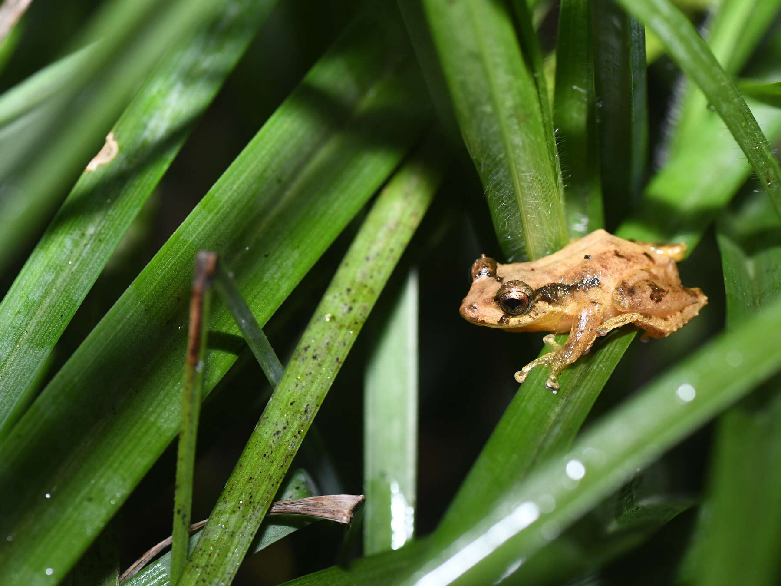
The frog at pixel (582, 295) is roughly 1 cm across.
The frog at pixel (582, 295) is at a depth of 8 cm.
